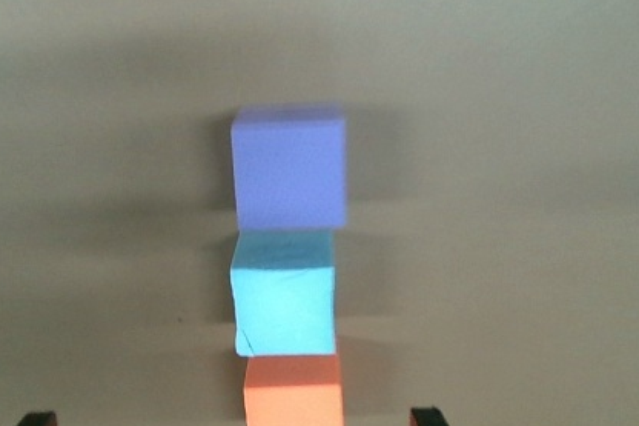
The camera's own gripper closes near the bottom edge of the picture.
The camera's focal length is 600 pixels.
Q: In image space from the wrist cam, does the gripper go up or down toward the purple block at (289, 168)?
A: up
Q: is the purple block at (289, 168) more right than the gripper fingers
True or false?
A: true
Q: How far away is the blue block at (284, 289) from the hand's fingertips in centimetres? Roughly is fine. Spell it out.
A: nineteen centimetres
Q: Tell me how much farther the gripper must advance to line up with the purple block at (289, 168). I need it in centimetres. Roughly is fine. Spell it out.
A: sixteen centimetres
Q: What's the spacing between the jaw tips and the orange block at (297, 408) in centimetres? Roughly is fine. Spell it out.
A: twenty-three centimetres
